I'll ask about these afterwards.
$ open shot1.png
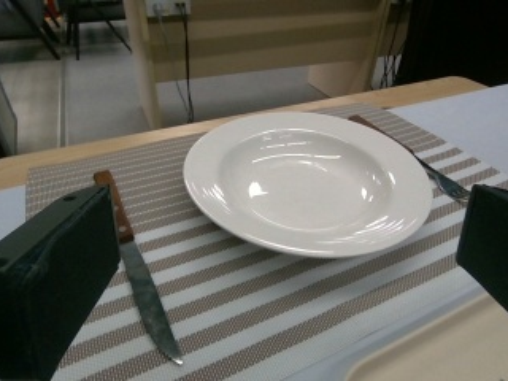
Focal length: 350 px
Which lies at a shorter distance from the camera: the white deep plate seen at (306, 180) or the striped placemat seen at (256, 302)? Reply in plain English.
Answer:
The striped placemat is in front.
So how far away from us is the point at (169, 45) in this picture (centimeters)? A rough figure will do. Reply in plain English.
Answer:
It's about 141 cm away.
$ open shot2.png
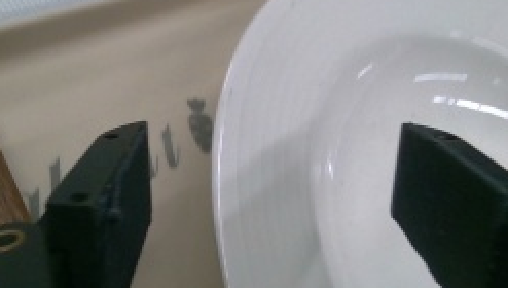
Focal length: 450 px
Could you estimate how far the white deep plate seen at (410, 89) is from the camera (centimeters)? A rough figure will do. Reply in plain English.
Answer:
Around 18 cm.
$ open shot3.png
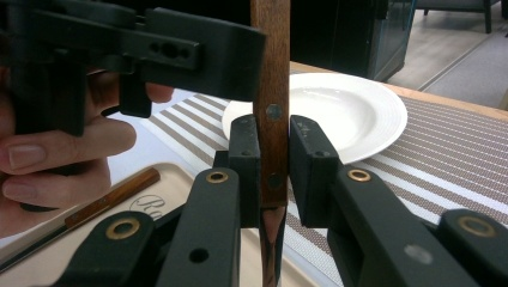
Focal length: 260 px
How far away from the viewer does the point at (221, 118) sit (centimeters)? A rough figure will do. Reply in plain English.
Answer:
Maybe 39 cm.
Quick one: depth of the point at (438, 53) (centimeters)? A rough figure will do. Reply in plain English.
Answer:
Around 224 cm.
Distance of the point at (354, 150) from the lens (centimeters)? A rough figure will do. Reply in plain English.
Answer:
It's roughly 25 cm from the lens.
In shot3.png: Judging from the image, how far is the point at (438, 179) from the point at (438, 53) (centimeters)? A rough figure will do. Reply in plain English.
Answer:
About 258 cm.
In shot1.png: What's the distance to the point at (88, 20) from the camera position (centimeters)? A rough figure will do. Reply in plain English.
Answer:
Its depth is about 305 cm.
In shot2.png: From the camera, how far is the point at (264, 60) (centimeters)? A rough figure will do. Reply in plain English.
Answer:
13 cm from the camera.
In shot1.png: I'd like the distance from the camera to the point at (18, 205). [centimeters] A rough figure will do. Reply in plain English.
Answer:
It's roughly 31 cm from the lens.
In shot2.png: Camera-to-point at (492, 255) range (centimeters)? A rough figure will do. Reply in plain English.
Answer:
I'd say 7 cm.
